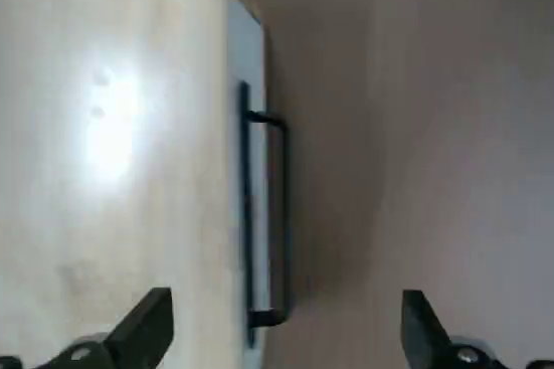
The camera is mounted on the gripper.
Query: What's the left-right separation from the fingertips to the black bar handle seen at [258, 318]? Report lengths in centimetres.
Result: 3.3 centimetres left
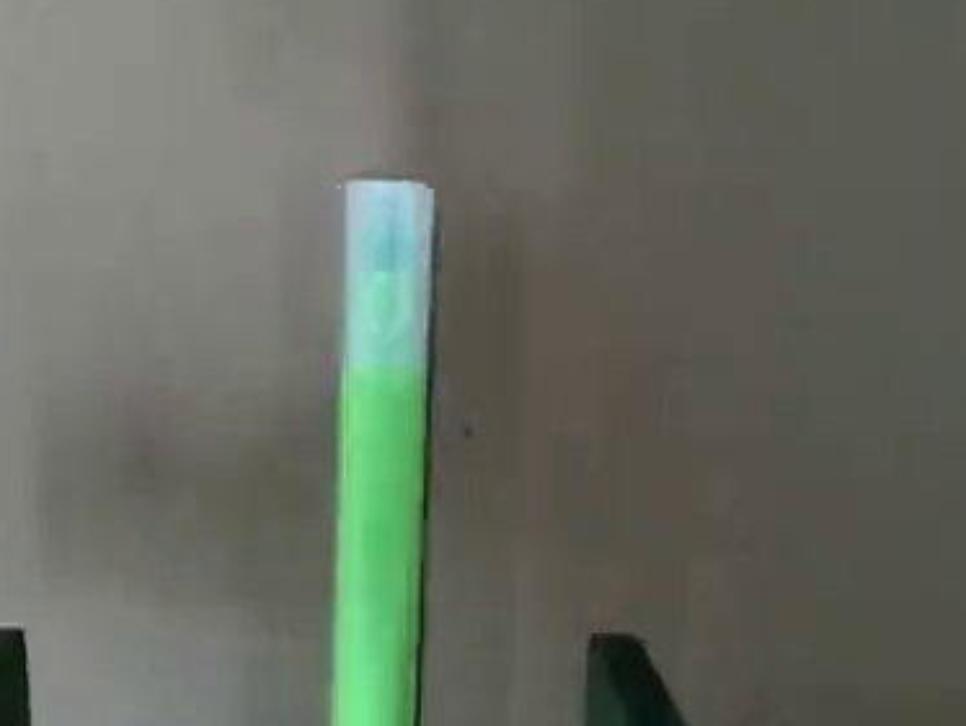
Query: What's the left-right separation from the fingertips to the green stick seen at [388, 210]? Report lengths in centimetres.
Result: 1.2 centimetres right
